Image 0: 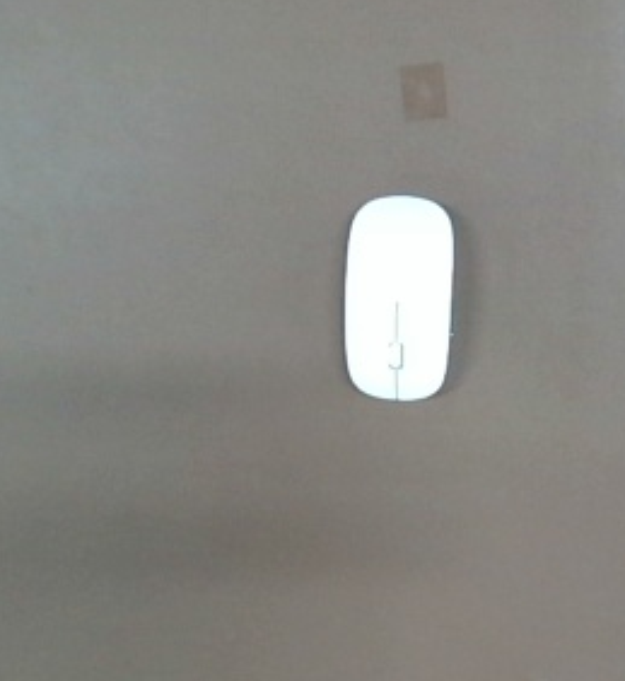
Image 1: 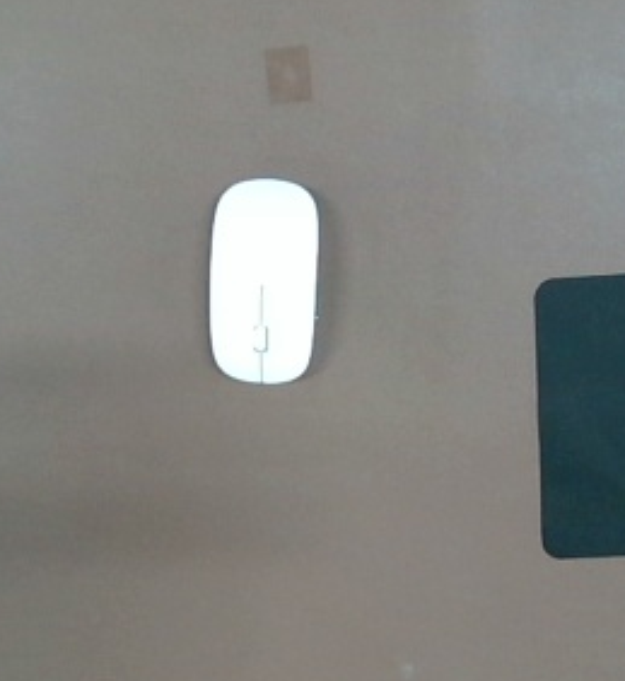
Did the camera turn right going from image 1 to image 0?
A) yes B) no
B

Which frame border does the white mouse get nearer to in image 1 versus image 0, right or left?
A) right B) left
B

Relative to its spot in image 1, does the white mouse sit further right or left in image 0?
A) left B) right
B

